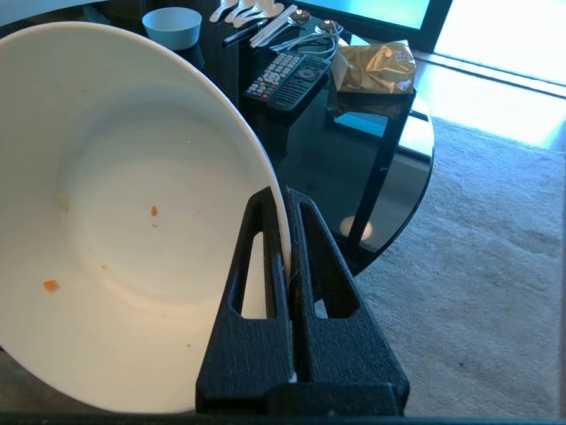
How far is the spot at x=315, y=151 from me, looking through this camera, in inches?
22.8
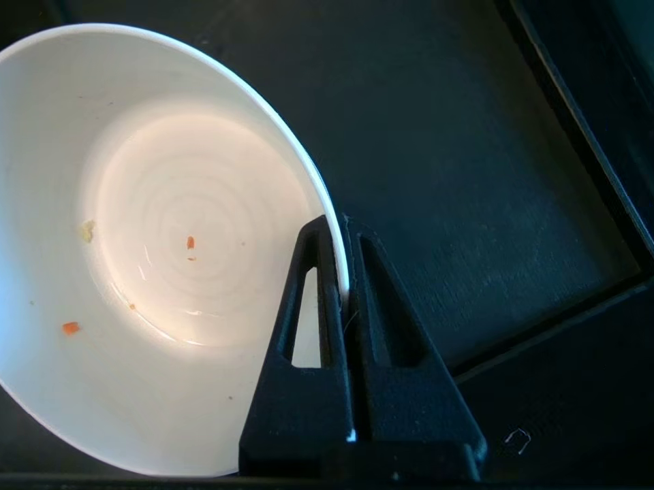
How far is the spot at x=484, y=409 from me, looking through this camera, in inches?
10.7
